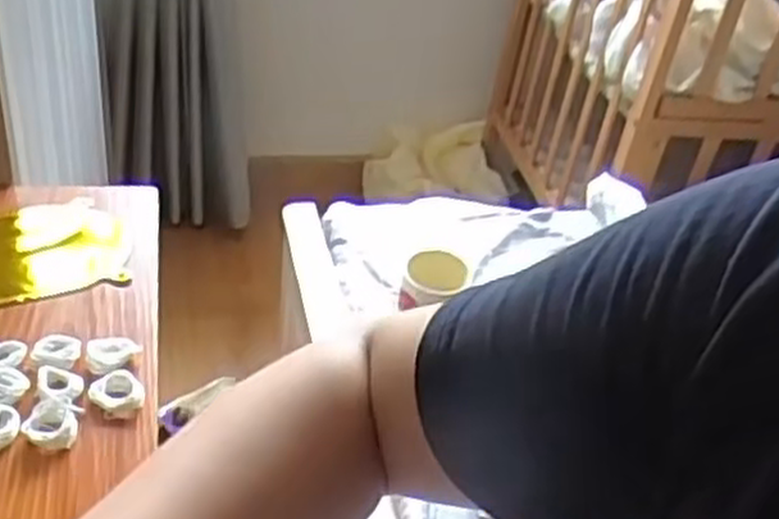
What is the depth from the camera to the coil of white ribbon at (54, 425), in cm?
53.2
